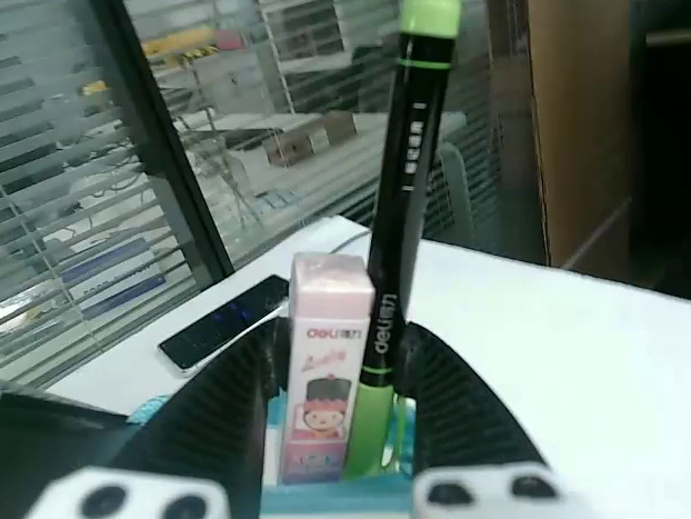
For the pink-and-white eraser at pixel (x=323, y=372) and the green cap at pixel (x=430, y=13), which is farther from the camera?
The pink-and-white eraser.
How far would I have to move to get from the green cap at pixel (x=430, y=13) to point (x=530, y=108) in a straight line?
109.7 centimetres.
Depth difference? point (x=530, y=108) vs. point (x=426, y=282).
51.4 centimetres.
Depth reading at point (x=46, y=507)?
7.3 centimetres.
